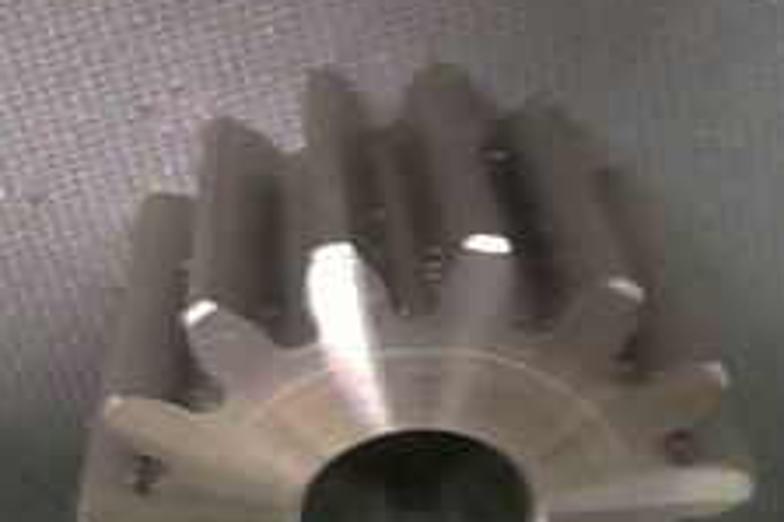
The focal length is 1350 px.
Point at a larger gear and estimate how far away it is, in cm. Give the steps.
Pixel: (449, 408)
Edge pixels: (117, 352), (749, 490)
Apparent span = √((749 - 117)² + (490 - 352)²) = 647 px
Actual span ≈ 4.0 cm
Distance from the camera = focal length × actual span / apparent span = 1350 × 4.0 / 647 = 8.3 cm
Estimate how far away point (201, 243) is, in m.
0.09
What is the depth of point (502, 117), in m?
0.10
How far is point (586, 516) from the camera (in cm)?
8.4
